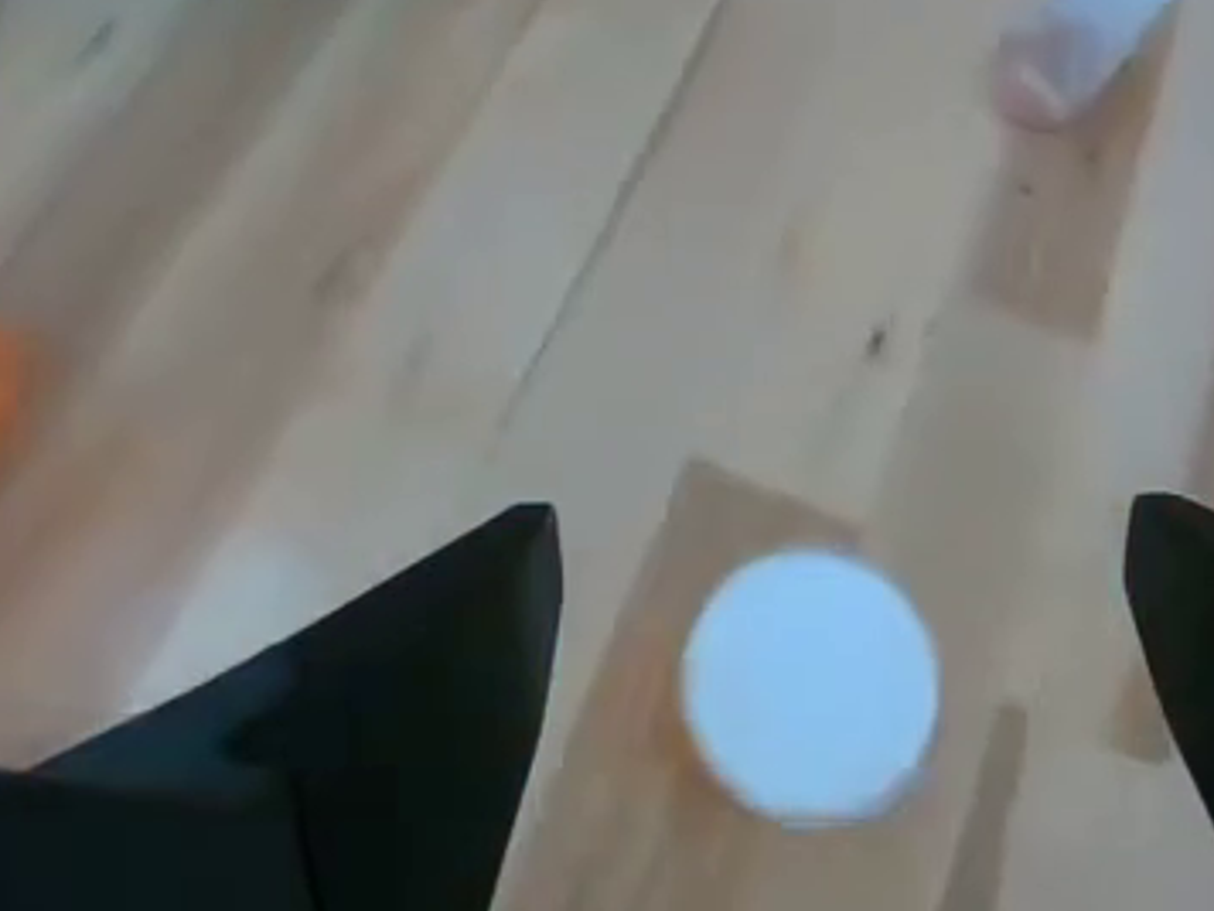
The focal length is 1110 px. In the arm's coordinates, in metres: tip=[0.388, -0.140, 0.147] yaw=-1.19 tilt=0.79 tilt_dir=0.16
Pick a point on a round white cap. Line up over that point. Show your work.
Round white cap: at (813, 656)
Where the gripper would land: (690, 672)
Error right in the image ≈ 0.021 m
Error up in the image ≈ 0.002 m
Image right, in the arm's axes = (cos(yaw), sin(yaw)) = (cos(-1.19), sin(-1.19)) = (0.372, -0.928)
Image up, in the arm's axes = (-sin(yaw), cos(yaw)) = (0.928, 0.372)
Move = error right × image right + error up × image up = 0.021 × (0.372, -0.928) + 0.002 × (0.928, 0.372) = (0.010, -0.019) m
Goal = tip + move = (0.388, -0.140) + (0.010, -0.019) = (0.398, -0.159) m
Length of the move = √(0.010² + (-0.019)²) = 0.021 m
Lined up to begin with (within 0.02 m)? 0.021 ≥ 0.02, so no
